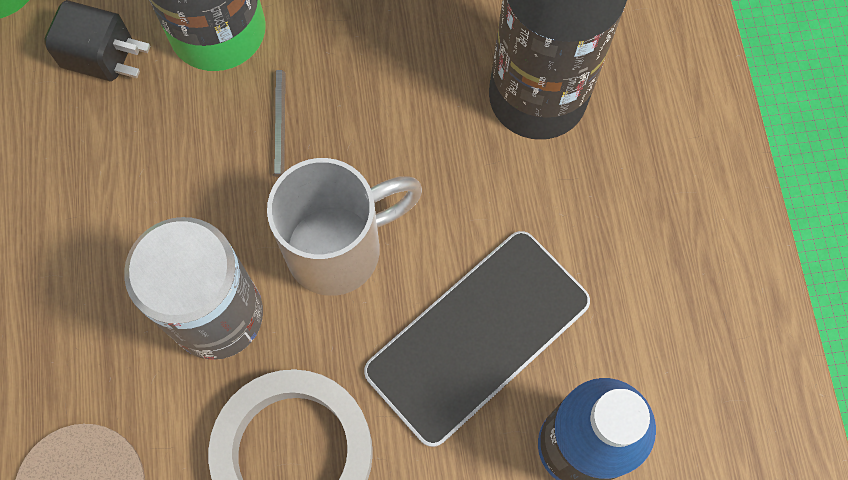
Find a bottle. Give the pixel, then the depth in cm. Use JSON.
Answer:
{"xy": [597, 432], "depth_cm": 54.4}

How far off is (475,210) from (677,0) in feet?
0.786

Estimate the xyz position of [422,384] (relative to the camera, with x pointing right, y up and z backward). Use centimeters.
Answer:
(-0.1, -9.9, -68.5)

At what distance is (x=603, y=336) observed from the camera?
704 millimetres

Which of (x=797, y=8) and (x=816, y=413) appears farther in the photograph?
(x=797, y=8)

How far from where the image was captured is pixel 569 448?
57.5 centimetres

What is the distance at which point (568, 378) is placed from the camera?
69.5cm

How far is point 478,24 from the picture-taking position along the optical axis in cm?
77.9

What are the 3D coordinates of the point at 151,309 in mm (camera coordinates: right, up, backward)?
(-160, -41, -583)

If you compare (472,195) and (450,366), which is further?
(472,195)

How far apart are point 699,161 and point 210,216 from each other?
365 millimetres

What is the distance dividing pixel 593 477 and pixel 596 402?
65mm

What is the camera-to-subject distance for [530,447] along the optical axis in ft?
2.233

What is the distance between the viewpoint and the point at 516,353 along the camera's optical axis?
0.692m

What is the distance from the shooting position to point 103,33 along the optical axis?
2.380 ft

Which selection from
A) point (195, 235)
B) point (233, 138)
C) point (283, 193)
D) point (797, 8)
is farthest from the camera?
point (797, 8)

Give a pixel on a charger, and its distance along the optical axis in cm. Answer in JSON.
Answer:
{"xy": [91, 41], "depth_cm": 72.3}

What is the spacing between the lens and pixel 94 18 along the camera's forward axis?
0.729 metres

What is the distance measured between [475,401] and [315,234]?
166mm
